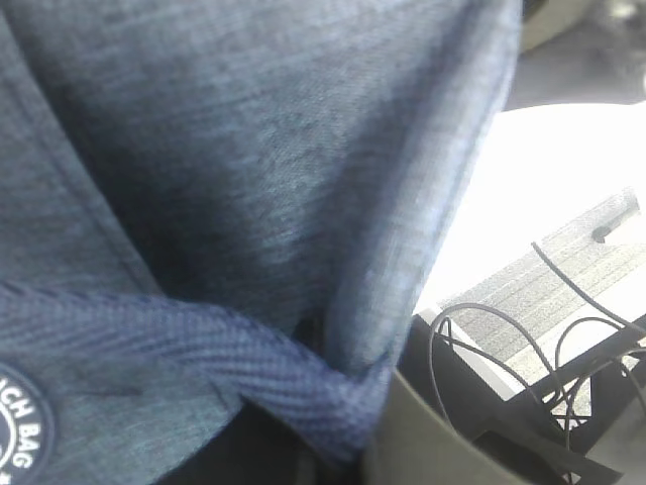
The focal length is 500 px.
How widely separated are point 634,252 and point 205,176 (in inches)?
73.94

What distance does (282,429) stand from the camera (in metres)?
0.074

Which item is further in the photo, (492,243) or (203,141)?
(492,243)

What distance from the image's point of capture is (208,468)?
2.49 inches

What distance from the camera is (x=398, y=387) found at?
0.088m

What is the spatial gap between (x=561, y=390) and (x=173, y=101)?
0.527 m

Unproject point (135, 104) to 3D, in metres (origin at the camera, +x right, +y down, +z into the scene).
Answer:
(-0.037, -0.024, 0.098)

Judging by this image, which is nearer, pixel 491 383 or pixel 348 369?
pixel 348 369

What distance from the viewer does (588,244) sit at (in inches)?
62.01

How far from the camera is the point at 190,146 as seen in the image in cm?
10.2

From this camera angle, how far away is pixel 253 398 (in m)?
0.081

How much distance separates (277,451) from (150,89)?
0.070 metres

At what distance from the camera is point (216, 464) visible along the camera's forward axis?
0.065m

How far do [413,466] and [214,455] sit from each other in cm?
2.7

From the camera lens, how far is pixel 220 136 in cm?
10.2

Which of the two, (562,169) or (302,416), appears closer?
(302,416)

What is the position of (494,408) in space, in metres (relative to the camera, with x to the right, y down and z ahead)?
(0.184, 0.197, 0.540)
